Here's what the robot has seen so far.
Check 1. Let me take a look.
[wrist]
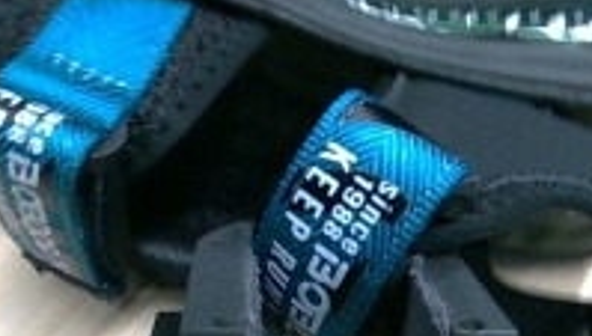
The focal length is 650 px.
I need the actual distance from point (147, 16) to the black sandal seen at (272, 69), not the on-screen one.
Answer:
27 mm
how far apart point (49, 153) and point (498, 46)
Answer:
68 mm
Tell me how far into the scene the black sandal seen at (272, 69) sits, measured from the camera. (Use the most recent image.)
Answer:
110 mm
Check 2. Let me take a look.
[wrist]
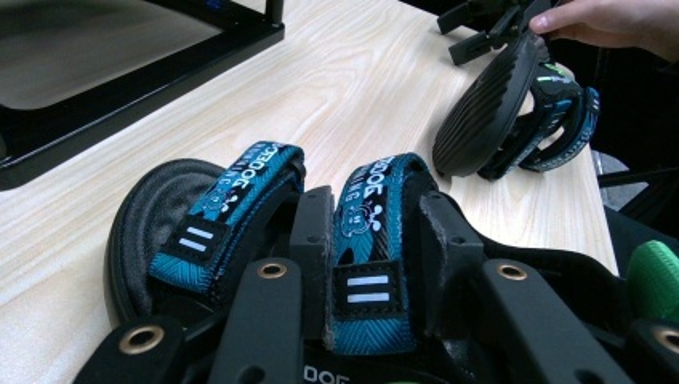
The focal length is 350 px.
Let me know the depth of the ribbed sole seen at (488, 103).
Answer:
210 mm
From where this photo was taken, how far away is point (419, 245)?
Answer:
86 mm
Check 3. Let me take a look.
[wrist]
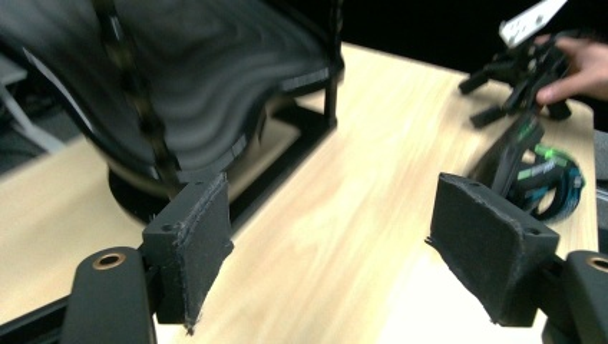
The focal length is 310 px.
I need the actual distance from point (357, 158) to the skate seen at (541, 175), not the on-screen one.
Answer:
192 mm
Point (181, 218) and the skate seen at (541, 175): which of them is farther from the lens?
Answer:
The skate seen at (541, 175)
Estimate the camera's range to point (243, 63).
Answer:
321 mm
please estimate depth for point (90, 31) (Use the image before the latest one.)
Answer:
275 mm
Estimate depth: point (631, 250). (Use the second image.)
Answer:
332 mm
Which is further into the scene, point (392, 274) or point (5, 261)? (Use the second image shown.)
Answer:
Point (5, 261)
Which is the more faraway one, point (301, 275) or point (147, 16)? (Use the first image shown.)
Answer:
Point (147, 16)
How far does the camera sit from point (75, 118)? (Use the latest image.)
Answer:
227 mm
